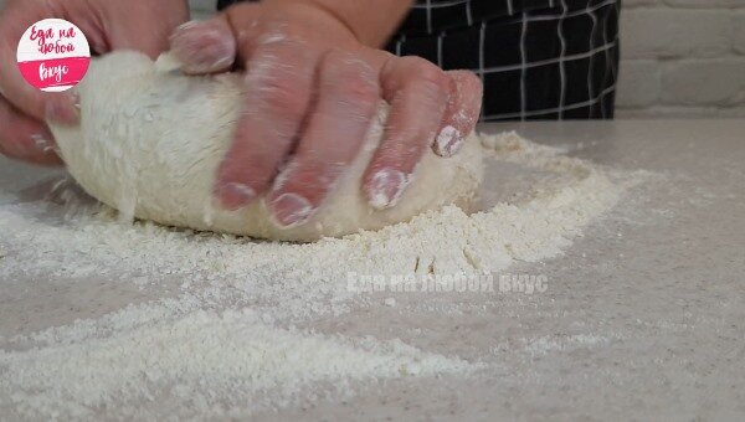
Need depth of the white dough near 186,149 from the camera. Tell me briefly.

Around 56.7 centimetres.

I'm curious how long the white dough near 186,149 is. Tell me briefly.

Roughly 20.0 centimetres at its longest.

